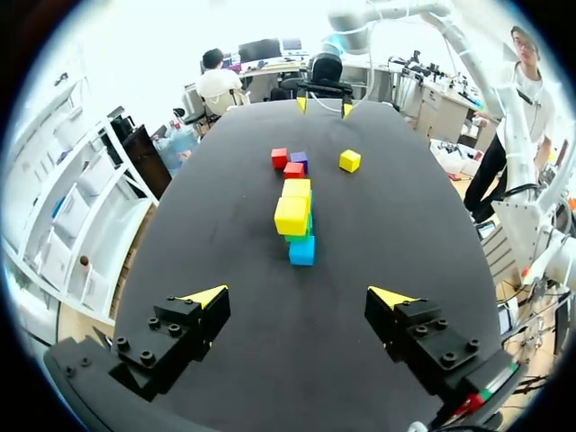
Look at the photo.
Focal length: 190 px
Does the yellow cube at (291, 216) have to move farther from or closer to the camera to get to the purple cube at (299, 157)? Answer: Farther
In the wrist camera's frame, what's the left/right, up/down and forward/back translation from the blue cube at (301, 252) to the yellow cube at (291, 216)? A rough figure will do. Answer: Left by 11 mm, then up by 43 mm, then back by 41 mm
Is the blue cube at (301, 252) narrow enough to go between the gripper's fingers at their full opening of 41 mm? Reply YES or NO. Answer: YES
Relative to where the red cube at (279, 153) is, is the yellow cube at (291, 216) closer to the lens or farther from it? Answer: Closer
